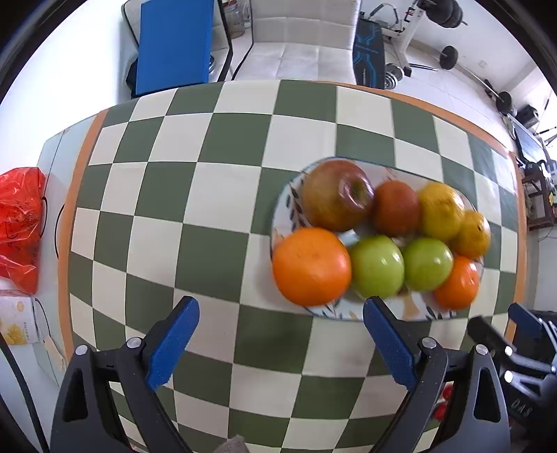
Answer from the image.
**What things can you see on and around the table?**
Fruit, a plate, a checkered tablecloth, chairs, gym weights, a red plastic bag and robot grippers.

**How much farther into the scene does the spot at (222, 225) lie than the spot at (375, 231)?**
approx. 39 millimetres

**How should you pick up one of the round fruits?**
Close your gripper gently around its sides so you don't bruise it or knock its neighbours.

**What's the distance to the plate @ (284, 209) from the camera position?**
approx. 198 millimetres

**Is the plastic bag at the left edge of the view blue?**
No, that bag is red.

